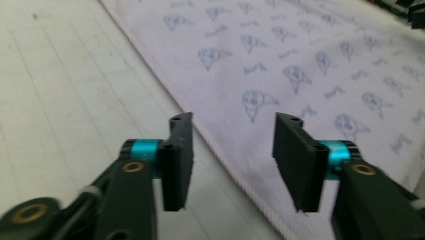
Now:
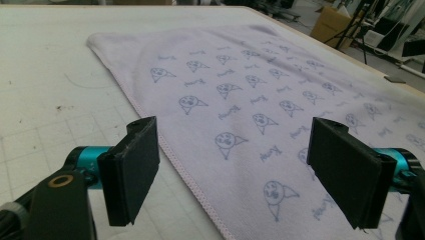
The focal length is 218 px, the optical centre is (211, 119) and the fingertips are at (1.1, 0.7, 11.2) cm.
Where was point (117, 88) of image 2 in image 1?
[98, 3]
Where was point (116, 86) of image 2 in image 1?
[97, 1]
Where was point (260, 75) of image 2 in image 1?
[255, 4]
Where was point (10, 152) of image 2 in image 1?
out of view
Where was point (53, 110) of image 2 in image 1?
[29, 18]
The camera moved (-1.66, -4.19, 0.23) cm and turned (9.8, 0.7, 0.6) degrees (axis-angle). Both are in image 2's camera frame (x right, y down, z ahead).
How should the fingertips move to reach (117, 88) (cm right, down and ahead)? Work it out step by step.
Match in image 1: (98, 3)
Lens distortion: small
Without the rotation = (98, 3) rotated by (-9.8, -0.7, -0.6) degrees = (102, 48)
Disparity in y = 48 − 88 = -40 px
Pixels from centre = 48 − 119 = -71 px
Depth = (focal length × move down − pixels from centre × move ahead) ÷ disparity = (218 × (-4.19) − (-71) × 0.23) ÷ (-40) = (-913.42 − (-16.33)) ÷ (-40) = -897.09 ÷ (-40) = 22.4 cm
Right of the camera = (x − centre x) × depth ÷ focal length = (117 − 211) × 22.4 ÷ 218 = -9.7 cm
Down from the camera = (y − centre y) × depth ÷ focal length = (88 − 119) × 22.4 ÷ 218 = -3.2 cm
Offset = (right, down, depth) − fingertips = (-9.7, -3.2, 22.4) − (1.1, 0.7, 11.2) = (-10.8, -3.9, 11.2) cm
Between the fingers? no
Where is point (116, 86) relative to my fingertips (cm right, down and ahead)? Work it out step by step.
Match in image 1: (97, 1)
Lens distortion: small
Without the rotation = (97, 1) rotated by (-9.8, -0.7, -0.6) degrees = (101, 46)
Disparity in y = 46 − 86 = -40 px
Pixels from centre = 46 − 119 = -73 px
Depth = (focal length × move down − pixels from centre × move ahead) ÷ disparity = (218 × (-4.19) − (-73) × 0.23) ÷ (-40) = (-913.42 − (-16.79)) ÷ (-40) = -896.63 ÷ (-40) = 22.4 cm
Right of the camera = (x − centre x) × depth ÷ focal length = (116 − 211) × 22.4 ÷ 218 = -9.8 cm
Down from the camera = (y − centre y) × depth ÷ focal length = (86 − 119) × 22.4 ÷ 218 = -3.4 cm
Offset = (right, down, depth) − fingertips = (-9.8, -3.4, 22.4) − (1.1, 0.7, 11.2) = (-10.9, -4.1, 11.2) cm
Between the fingers? no
